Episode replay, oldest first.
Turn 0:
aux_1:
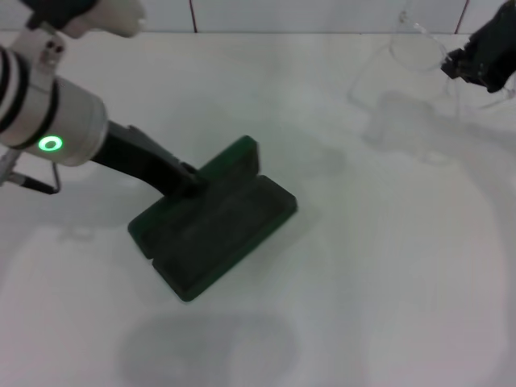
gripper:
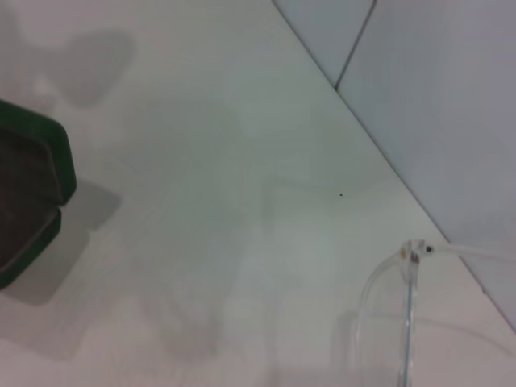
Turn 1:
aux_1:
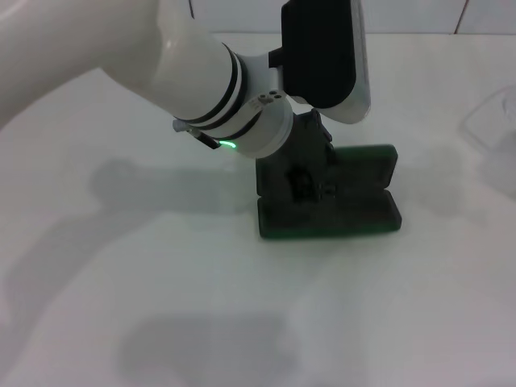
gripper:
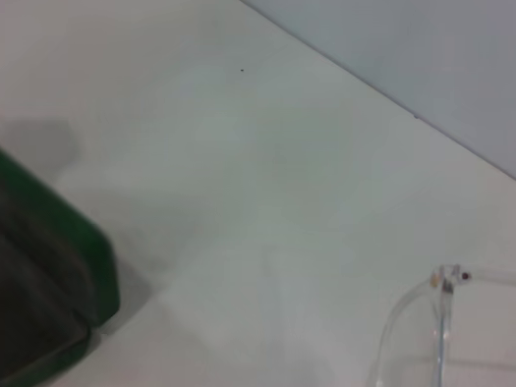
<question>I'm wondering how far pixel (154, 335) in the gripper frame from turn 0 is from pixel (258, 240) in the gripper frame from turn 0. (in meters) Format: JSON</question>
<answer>{"value_m": 0.111}</answer>
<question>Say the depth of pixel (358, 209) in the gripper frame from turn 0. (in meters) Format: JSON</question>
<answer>{"value_m": 0.441}</answer>
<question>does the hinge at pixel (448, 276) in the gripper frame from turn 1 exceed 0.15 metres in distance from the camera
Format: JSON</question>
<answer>{"value": true}</answer>
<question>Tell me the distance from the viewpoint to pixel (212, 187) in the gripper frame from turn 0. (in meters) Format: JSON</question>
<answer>{"value_m": 0.413}</answer>
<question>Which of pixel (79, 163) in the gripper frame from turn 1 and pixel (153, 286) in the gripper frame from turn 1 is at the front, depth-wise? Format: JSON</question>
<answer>{"value": "pixel (153, 286) in the gripper frame from turn 1"}</answer>
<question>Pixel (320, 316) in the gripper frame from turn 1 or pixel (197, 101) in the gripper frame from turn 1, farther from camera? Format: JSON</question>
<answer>{"value": "pixel (197, 101) in the gripper frame from turn 1"}</answer>
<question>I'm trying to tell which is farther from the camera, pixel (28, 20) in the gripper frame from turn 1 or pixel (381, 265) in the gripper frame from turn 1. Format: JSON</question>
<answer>{"value": "pixel (28, 20) in the gripper frame from turn 1"}</answer>
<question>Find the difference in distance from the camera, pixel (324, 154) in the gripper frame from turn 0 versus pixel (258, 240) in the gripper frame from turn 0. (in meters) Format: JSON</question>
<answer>{"value_m": 0.081}</answer>
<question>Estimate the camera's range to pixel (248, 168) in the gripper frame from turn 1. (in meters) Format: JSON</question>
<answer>{"value_m": 0.414}</answer>
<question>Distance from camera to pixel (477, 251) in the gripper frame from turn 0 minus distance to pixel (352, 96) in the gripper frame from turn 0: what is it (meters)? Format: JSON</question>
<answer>{"value_m": -0.098}</answer>
